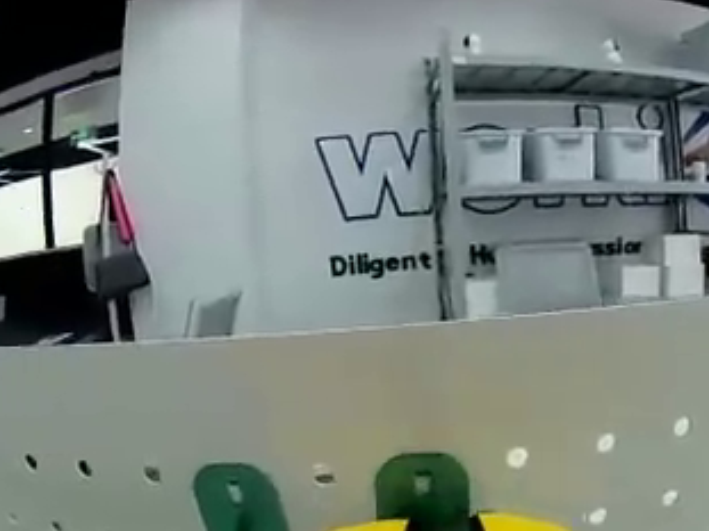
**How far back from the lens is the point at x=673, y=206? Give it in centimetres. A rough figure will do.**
239 cm

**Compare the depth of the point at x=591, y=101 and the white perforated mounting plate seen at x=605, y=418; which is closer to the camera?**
The white perforated mounting plate seen at x=605, y=418

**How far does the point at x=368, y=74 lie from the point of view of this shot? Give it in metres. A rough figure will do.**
2.47 m

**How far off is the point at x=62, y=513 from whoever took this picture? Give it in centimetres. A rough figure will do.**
13 cm

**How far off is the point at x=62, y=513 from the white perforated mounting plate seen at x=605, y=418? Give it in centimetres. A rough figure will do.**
18 cm

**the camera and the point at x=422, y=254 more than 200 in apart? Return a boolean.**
False

